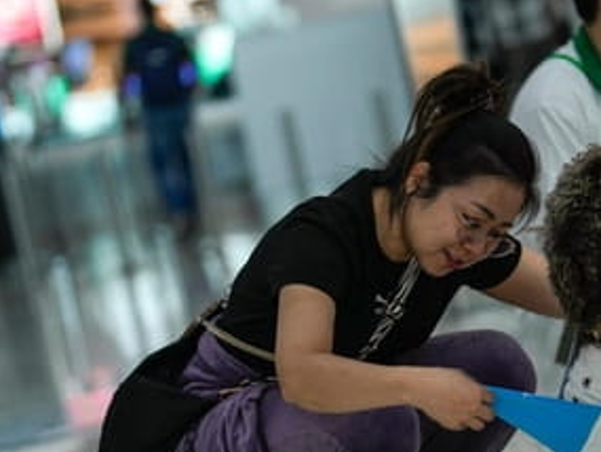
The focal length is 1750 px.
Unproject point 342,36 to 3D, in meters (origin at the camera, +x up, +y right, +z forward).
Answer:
(1.41, 0.31, 13.03)

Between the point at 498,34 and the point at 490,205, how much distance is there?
8240mm

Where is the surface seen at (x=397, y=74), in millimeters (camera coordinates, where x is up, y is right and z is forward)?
(1085, 698, 12563)

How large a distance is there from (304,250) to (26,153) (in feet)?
38.7

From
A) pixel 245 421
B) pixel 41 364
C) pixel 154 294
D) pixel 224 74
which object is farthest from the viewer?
pixel 224 74

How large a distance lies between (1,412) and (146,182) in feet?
31.0

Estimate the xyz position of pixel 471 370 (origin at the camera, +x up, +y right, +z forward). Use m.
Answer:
(-0.23, 0.28, 2.82)

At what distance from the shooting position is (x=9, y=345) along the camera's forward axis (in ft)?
25.4

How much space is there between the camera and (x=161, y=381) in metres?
2.91

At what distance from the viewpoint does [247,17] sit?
13.8m

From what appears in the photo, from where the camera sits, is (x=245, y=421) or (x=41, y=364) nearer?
(x=245, y=421)

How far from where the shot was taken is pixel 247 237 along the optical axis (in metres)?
11.0

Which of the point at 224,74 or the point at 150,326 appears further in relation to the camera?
the point at 224,74

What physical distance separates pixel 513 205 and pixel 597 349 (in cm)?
23

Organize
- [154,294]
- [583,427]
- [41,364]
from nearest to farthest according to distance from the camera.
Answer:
1. [583,427]
2. [41,364]
3. [154,294]

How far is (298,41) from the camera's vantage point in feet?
43.0

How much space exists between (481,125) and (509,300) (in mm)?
446

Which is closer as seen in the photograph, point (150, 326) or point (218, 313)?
point (218, 313)

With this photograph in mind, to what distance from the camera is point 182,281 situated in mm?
9220

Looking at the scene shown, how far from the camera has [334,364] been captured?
2.47m

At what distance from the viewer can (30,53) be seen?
19220mm

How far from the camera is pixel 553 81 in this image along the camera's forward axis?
3265 mm

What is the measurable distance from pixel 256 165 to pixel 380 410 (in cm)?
1117
